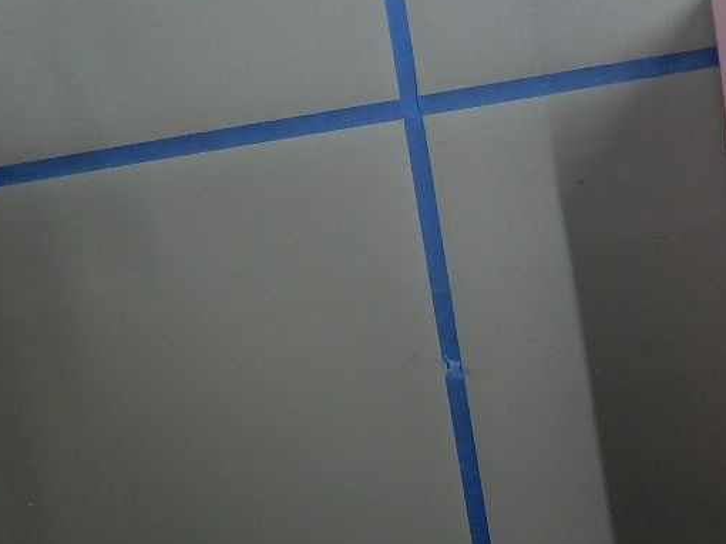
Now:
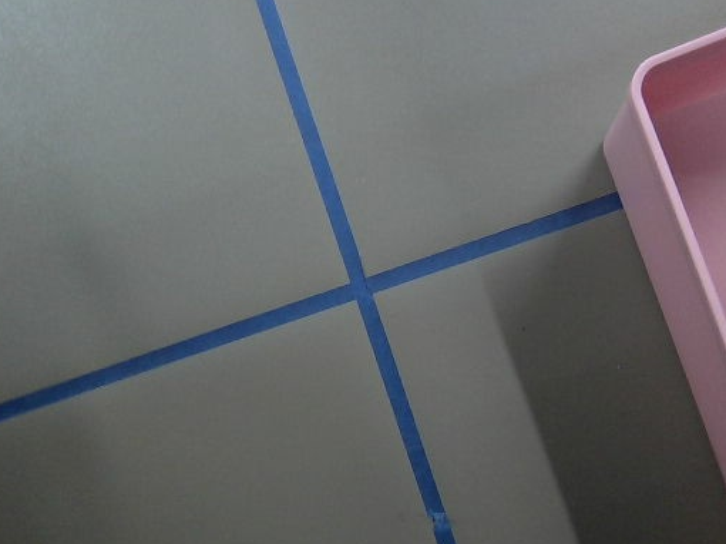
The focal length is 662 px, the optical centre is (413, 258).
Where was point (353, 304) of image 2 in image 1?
[400, 123]
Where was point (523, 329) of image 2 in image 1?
[581, 182]
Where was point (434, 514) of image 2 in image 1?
[450, 362]
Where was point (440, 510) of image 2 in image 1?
[456, 358]
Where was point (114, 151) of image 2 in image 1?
out of view
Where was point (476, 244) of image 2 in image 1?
[548, 78]
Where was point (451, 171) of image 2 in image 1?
out of view
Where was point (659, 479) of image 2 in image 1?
[691, 362]
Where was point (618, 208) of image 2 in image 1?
[713, 65]
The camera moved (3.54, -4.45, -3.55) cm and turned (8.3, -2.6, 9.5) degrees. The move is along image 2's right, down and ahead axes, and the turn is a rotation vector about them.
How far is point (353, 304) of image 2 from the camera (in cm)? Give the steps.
Match in image 1: (400, 123)
Lens distortion: small
Without the rotation = (400, 123) rotated by (-8.3, 2.6, -9.5) degrees = (416, 222)
Parallax in y = 222 - 304 = -82 px
Pixels from centre = 222 - 258 = -36 px
Depth = (focal length * move down - pixels from centre * move ahead) / parallax = (662 * (-4.45) - (-36) * (-3.55)) / (-82) = (-2945.9 - 127.8) / (-82) = -3073.7 / (-82) = 37.5 cm
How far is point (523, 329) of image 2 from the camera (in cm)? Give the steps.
Match in image 1: (581, 182)
Lens distortion: small
Without the rotation = (581, 182) rotated by (-8.3, 2.6, -9.5) degrees = (605, 248)
Parallax in x = 605 - 523 = 82 px
Pixels from centre = 605 - 413 = 192 px
Depth = (focal length * move right - pixels from centre * move ahead) / parallax = (662 * 3.54 - 192 * (-3.55)) / 82 = (2343.48 - (-681.6)) / 82 = 3025.08 / 82 = 36.9 cm
